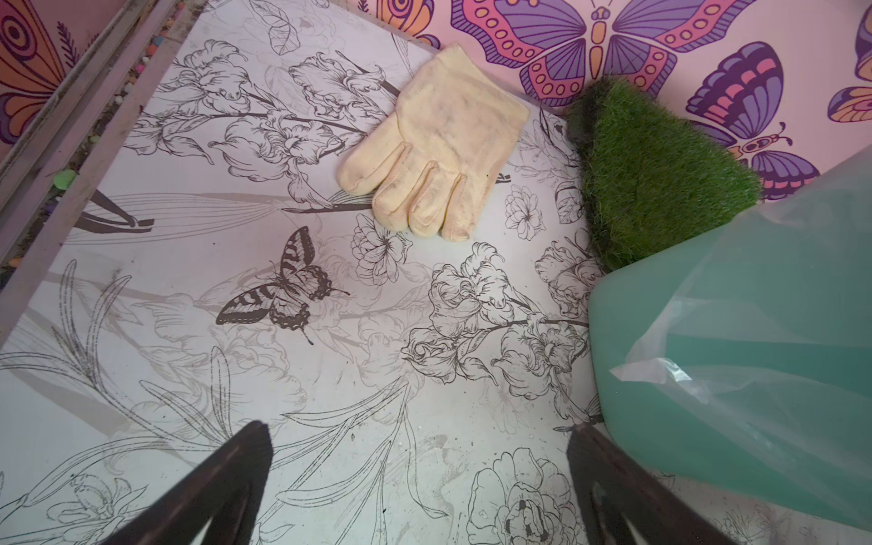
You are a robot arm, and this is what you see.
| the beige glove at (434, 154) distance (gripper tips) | 27.5 cm |
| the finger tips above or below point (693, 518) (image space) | above |
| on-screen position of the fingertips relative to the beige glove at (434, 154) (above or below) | below |
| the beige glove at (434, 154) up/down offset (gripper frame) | up by 4.3 cm |
